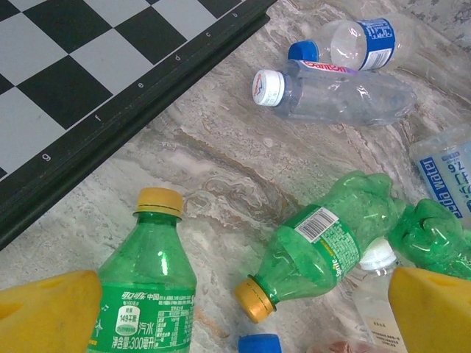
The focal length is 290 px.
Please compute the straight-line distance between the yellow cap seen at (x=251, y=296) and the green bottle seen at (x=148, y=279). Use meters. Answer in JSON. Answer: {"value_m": 0.078}
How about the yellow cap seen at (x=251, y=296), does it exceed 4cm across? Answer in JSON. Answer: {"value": false}
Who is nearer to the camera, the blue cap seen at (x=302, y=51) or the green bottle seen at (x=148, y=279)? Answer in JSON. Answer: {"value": "green bottle"}
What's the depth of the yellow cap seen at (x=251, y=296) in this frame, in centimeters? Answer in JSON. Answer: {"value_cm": 20.3}
